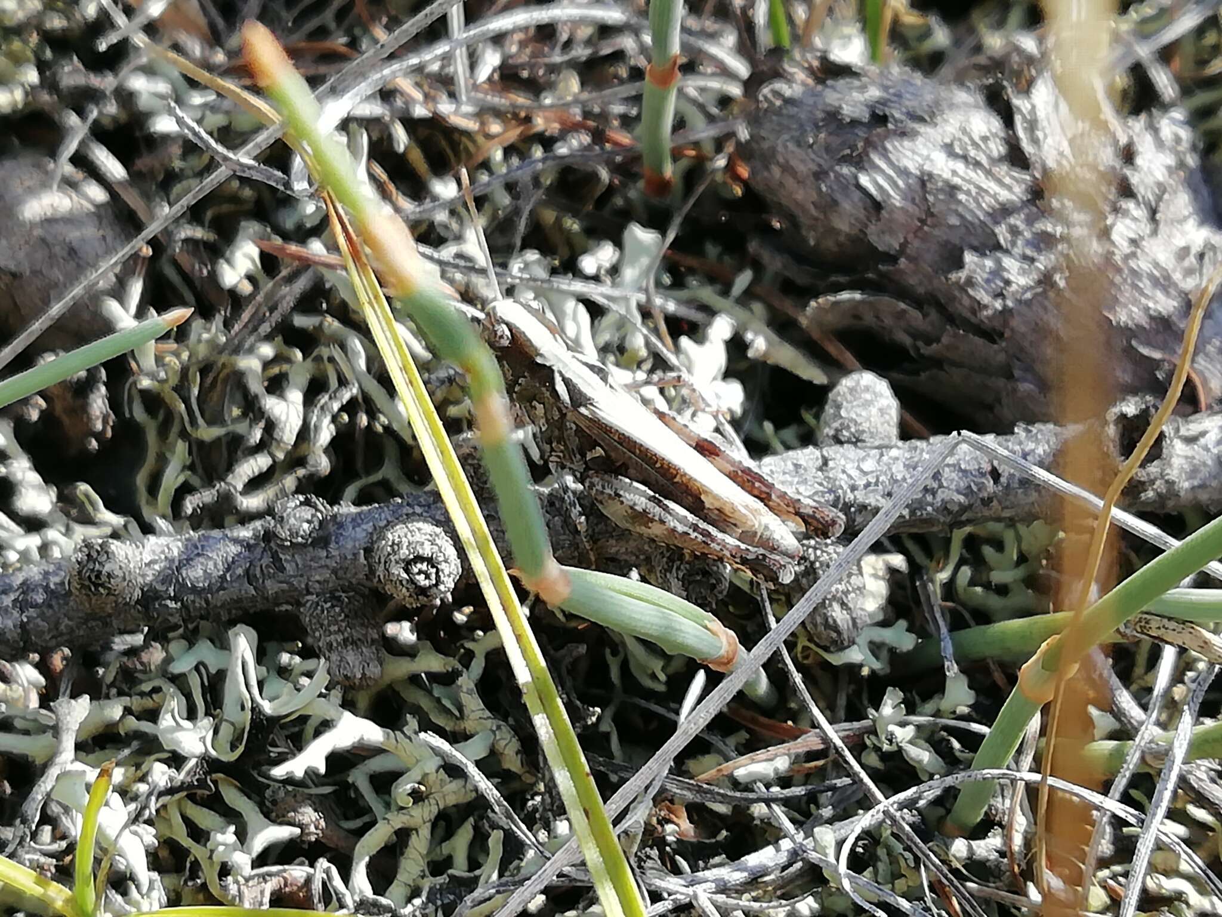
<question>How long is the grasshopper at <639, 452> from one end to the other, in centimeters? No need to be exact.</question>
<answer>At full length, the grasshopper at <639, 452> measures close to 3 centimeters.</answer>
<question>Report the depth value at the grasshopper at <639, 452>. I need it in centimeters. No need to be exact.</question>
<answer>Looking through the camera, the grasshopper at <639, 452> is about 6 centimeters away.</answer>
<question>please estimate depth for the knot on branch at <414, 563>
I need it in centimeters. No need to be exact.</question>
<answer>Along the camera's viewing axis, the knot on branch at <414, 563> is 6 centimeters out.</answer>
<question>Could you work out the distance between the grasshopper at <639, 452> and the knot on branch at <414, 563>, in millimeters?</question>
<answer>Measured in 3D, the distance from the grasshopper at <639, 452> to the knot on branch at <414, 563> is 12 millimeters.</answer>
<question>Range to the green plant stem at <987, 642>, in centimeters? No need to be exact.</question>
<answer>The camera sees the green plant stem at <987, 642> at a depth of 6 centimeters.</answer>
